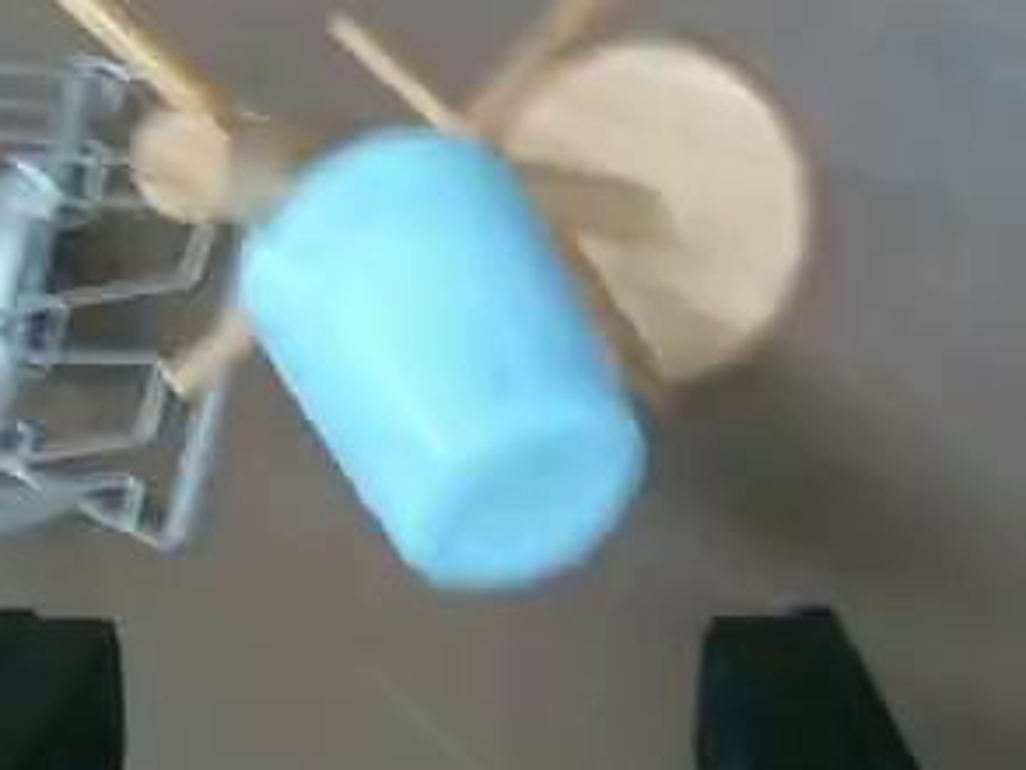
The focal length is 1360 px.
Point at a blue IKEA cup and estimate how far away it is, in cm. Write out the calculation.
Position in the image: (411, 302)
Endpoints: (332, 156), (556, 568)
Apparent span = sqrt((556 - 332)^2 + (568 - 156)^2) = 469 px
Actual span: about 10.5 cm
Distance from the camera = focal length * actual span / apparent span = 1360 * 10.5 / 469 = 30.4 cm
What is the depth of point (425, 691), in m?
0.647
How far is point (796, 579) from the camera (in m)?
0.579
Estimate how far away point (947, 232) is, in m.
0.557
